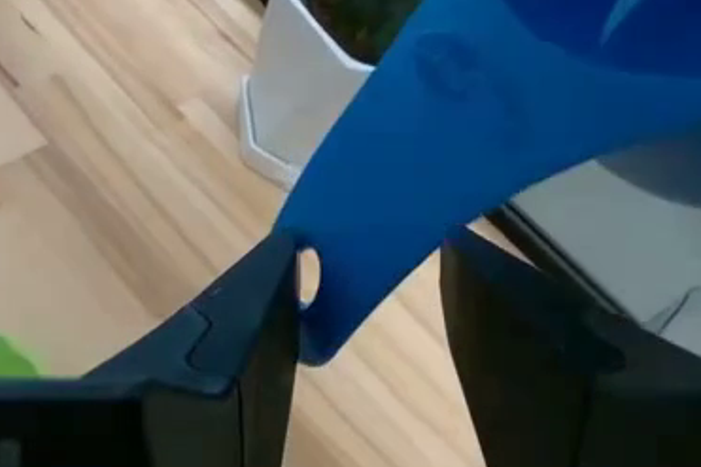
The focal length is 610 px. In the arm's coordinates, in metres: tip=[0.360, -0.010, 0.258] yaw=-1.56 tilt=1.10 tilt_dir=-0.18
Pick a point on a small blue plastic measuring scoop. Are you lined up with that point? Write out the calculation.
Small blue plastic measuring scoop: at (526, 72)
Going straight down, the gripper lands at: (375, 249)
Offset right in the image ≈ 0.000 m
Offset up in the image ≈ 0.000 m
Image right, in the arm's axes = (cos(yaw), sin(yaw)) = (cos(-1.56), sin(-1.56)) = (0.011, -1.000)
Image up, in the arm's axes = (-sin(yaw), cos(yaw)) = (1.000, 0.011)
Move = offset right × image right + offset up × image up = 0.000 × (0.011, -1.000) + 0.000 × (1.000, 0.011) = (0.000, 0.000) m
New position = tip + move = (0.360, -0.010) + (0.000, 0.000) = (0.360, -0.010) m
Distance to move = √(0.000² + 0.000²) = 0.000 m
Lined up (within 0.02 m)? 0.000 < 0.02, so yes
